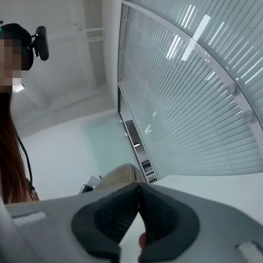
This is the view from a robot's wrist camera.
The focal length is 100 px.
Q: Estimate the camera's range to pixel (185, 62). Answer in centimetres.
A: 39.1 centimetres or so.
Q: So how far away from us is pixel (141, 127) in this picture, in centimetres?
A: Pixel (141, 127) sits about 123.2 centimetres away.
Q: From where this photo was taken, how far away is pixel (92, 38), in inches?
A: 62.8 inches from the camera.
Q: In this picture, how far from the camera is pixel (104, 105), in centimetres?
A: About 276.8 centimetres.
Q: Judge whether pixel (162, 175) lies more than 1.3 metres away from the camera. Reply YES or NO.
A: NO
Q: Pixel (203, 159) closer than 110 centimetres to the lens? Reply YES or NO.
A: YES
